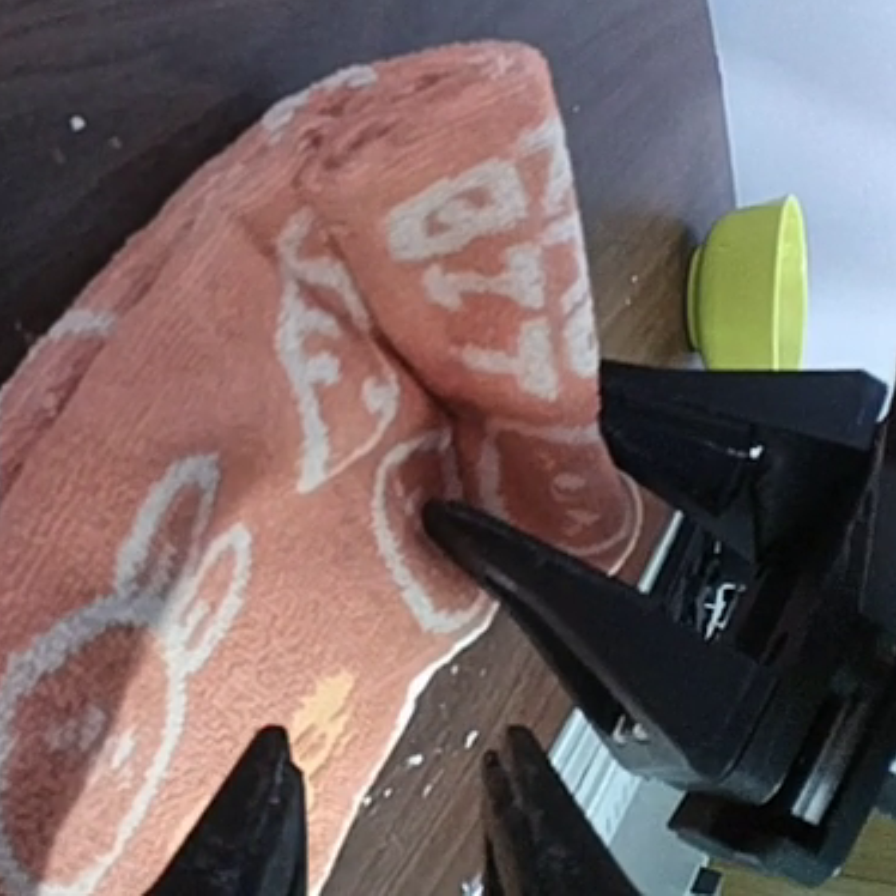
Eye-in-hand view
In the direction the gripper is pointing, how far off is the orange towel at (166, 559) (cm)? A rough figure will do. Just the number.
2
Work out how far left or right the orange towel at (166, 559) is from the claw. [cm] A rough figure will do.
3 to the left
